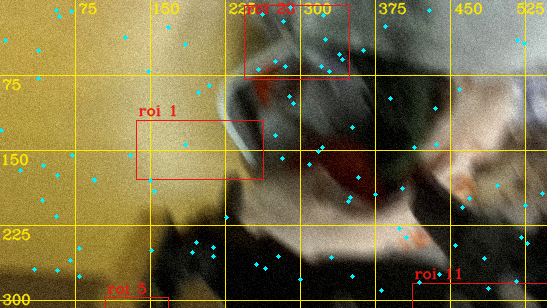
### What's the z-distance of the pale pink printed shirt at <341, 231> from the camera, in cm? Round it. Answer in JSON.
{"estimate_cm": 17}

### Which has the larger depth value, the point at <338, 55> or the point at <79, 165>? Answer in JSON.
{"estimate": "point at <79, 165>"}

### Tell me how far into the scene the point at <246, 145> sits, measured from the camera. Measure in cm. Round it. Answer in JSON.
{"estimate_cm": 22}

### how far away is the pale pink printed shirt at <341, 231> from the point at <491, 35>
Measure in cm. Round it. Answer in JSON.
{"estimate_cm": 13}

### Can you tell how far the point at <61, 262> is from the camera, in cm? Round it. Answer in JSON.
{"estimate_cm": 42}

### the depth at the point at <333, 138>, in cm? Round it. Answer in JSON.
{"estimate_cm": 21}

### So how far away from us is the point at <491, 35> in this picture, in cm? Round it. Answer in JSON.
{"estimate_cm": 16}

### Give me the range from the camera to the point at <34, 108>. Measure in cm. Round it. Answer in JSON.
{"estimate_cm": 35}

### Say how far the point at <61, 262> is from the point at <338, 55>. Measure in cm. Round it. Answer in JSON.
{"estimate_cm": 45}

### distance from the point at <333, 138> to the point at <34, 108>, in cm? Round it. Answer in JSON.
{"estimate_cm": 34}

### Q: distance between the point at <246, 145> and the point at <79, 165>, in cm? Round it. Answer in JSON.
{"estimate_cm": 26}

